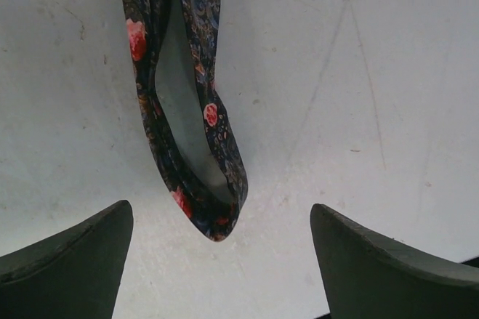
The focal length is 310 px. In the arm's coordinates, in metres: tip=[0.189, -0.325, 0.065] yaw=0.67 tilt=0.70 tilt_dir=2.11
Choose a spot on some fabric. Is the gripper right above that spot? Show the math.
Fabric: pixel (211, 213)
Going straight down, the gripper lands at: (210, 187)
Gap right in the picture ≈ -0.001 m
Gap up in the picture ≈ -0.012 m
Picture right, in the arm's axes = (cos(yaw), sin(yaw)) = (cos(0.67), sin(0.67)) = (0.784, 0.621)
Picture up, in the arm's axes = (-sin(yaw), cos(yaw)) = (-0.621, 0.784)
Move = gap right · picture right + gap up · picture up = -0.001 · (0.784, 0.621) + (-0.012) · (-0.621, 0.784) = (0.007, -0.010) m
Goal = tip + move = (0.189, -0.325) + (0.007, -0.010) = (0.196, -0.335) m
Distance to move = √(0.007² + (-0.010)²) = 0.012 m
Lined up (within 0.02 m)? 0.012 < 0.02, so yes
